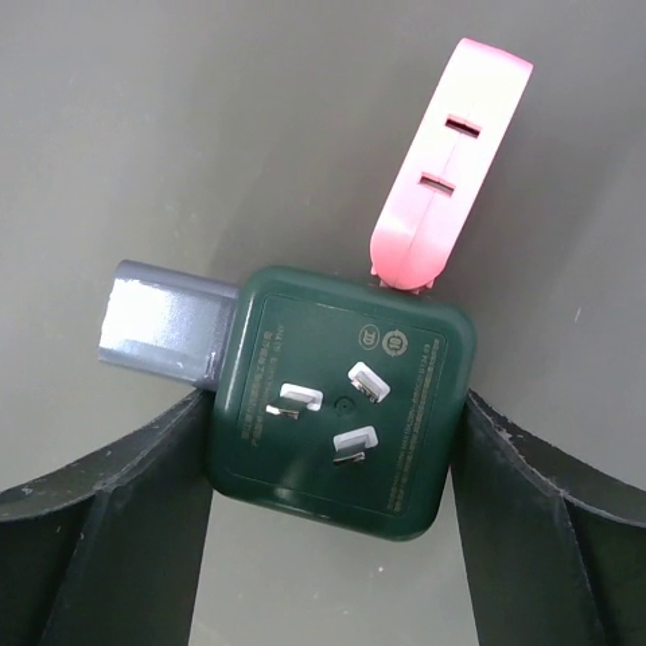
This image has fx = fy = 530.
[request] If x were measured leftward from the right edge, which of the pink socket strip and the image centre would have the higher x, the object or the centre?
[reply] the centre
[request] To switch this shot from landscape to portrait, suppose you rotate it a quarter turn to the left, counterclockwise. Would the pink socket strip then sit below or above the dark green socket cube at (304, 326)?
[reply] above
